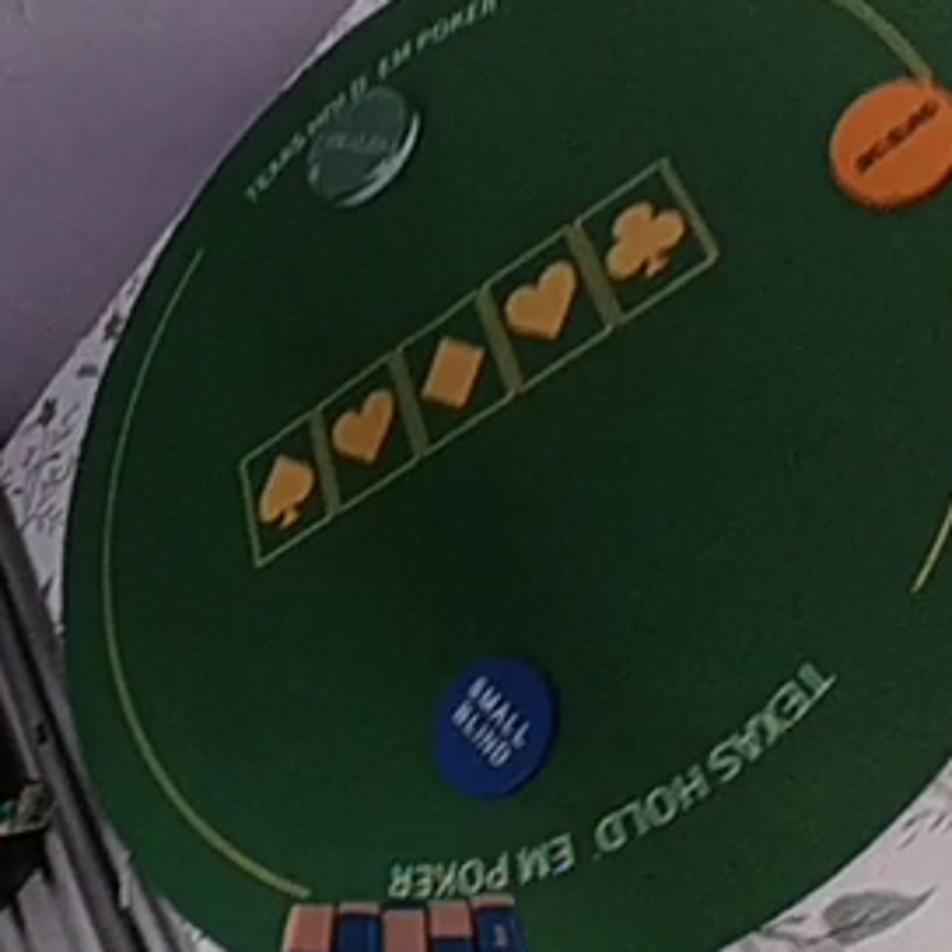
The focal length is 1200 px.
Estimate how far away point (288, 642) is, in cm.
46.3
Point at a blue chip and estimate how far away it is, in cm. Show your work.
Pixel: (495, 719)
Opposite edges: (495, 659), (495, 796)
Size in the image = 796 - 659 = 137 px
Physical size: about 4.6 cm
Distance from the camera = focal length * physical size / size in the image = 1200 * 4.6 / 137 = 40.3 cm
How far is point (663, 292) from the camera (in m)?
0.413
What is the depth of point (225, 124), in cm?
71.0
